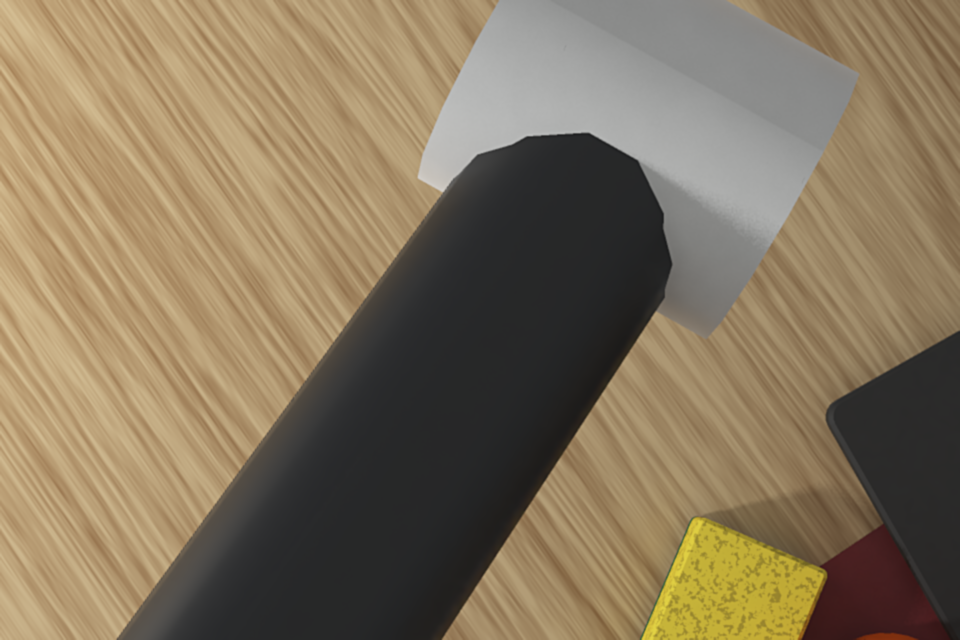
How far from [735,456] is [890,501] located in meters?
0.077

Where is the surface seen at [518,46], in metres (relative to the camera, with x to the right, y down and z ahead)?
(0.010, -0.069, 0.472)

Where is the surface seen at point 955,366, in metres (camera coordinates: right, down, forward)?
(0.232, 0.023, 0.916)

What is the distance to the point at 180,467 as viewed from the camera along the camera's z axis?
0.925m

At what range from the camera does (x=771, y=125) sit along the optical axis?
47.0 centimetres

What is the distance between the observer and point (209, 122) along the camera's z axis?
940 mm

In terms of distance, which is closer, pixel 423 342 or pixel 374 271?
pixel 423 342

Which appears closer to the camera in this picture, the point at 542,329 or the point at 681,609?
the point at 542,329

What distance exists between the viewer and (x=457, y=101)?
47.8 centimetres

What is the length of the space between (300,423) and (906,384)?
532mm

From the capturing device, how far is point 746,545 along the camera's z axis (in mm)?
887

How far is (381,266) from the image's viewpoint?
934 mm

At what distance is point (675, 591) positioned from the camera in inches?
34.87

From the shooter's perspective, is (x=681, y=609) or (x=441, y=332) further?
(x=681, y=609)

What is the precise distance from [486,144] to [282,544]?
12.0 cm

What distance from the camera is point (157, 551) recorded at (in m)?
0.922

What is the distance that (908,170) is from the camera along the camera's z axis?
3.078ft

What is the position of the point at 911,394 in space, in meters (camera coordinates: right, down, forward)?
(0.210, 0.036, 0.915)

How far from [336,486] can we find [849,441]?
1.730 ft

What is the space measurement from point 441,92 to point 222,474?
219 millimetres
